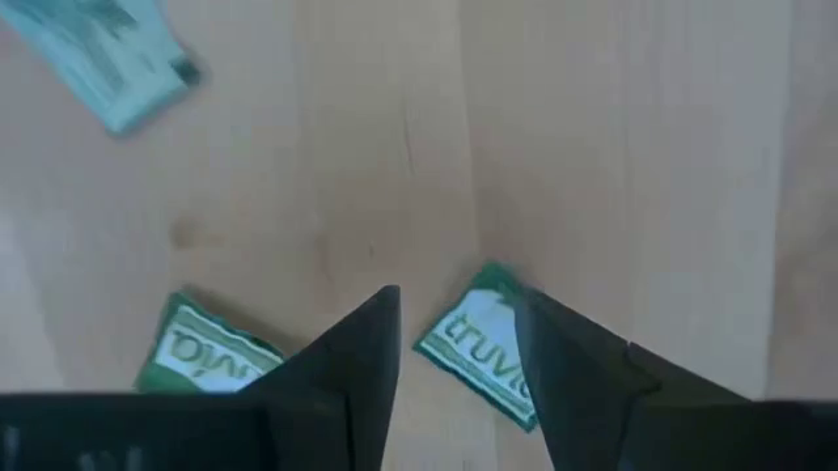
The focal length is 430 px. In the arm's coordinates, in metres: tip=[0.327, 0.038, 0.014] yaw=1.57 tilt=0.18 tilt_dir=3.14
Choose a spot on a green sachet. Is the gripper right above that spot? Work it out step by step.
Green sachet: at (469, 342)
Spot straight below the gripper: (451, 278)
Error right in the image ≈ 0.006 m
Error up in the image ≈ -0.021 m
Image right, in the arm's axes = (cos(yaw), sin(yaw)) = (cos(1.57), sin(1.57)) = (0.001, 1.000)
Image up, in the arm's axes = (-sin(yaw), cos(yaw)) = (-1.000, 0.001)
Move = error right · image right + error up · image up = 0.006 · (0.001, 1.000) + (-0.021) · (-1.000, 0.001) = (0.021, 0.006) m
Target = tip + move = (0.327, 0.038) + (0.021, 0.006) = (0.348, 0.044) m
Length of the move = √(0.021² + 0.006²) = 0.022 m
Lined up (within 0.02 m)? 0.022 ≥ 0.02, so no
